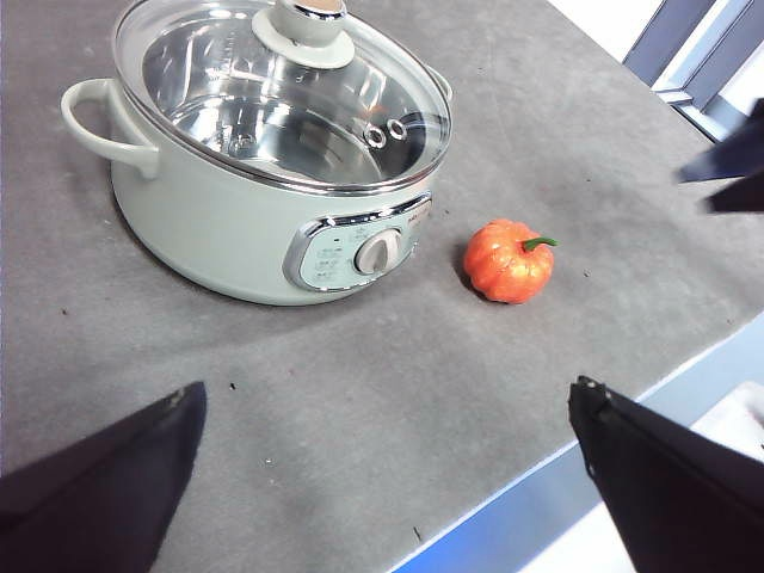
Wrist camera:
> I need the orange pumpkin near 507,259 at the pot near 295,188. Do I move it left or right in the picture?
left
> Relative to where the pot near 295,188 is, is the orange pumpkin near 507,259 closer to the lens or farther from it?
farther
